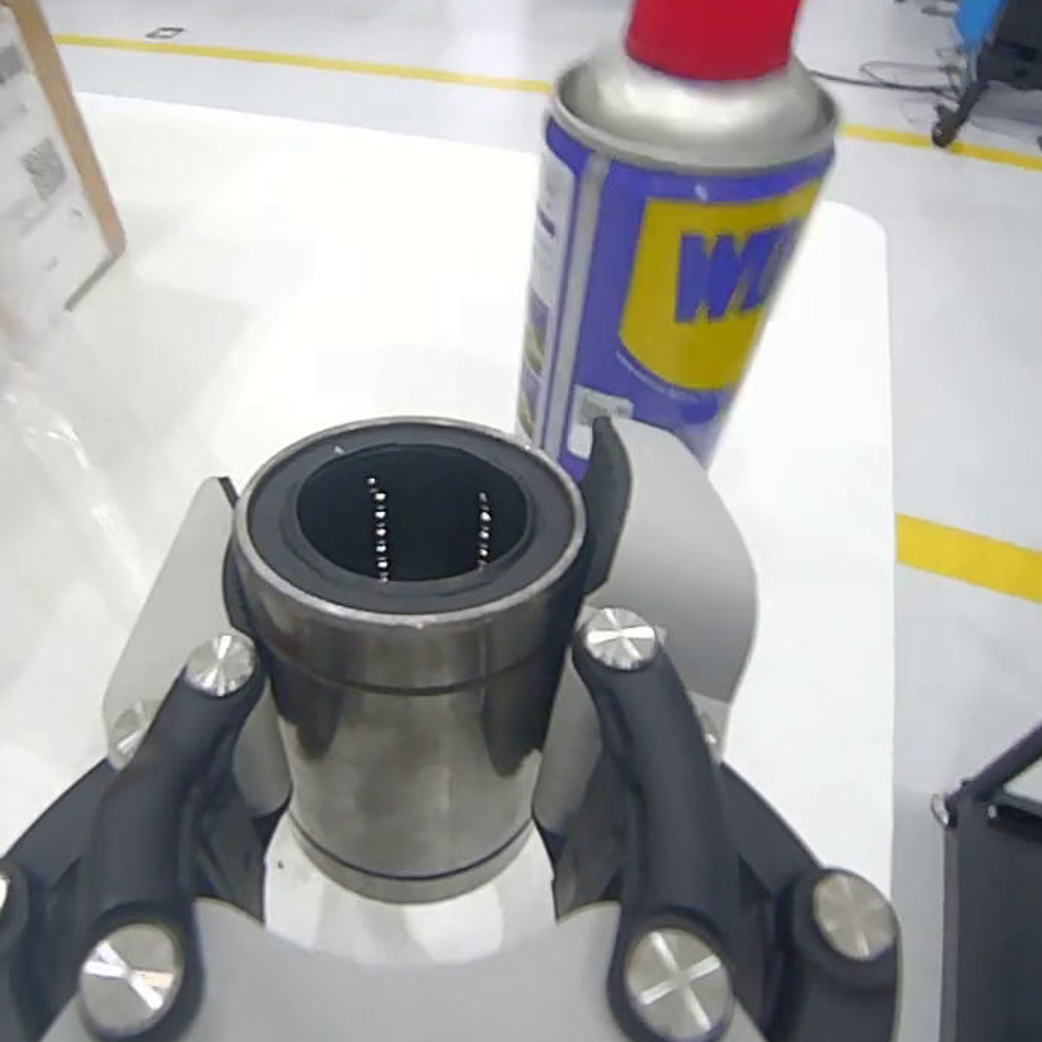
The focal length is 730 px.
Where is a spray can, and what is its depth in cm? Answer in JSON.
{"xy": [690, 141], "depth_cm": 14.1}
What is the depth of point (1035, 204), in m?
1.647
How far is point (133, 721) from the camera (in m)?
0.085
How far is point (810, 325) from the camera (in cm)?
35.1
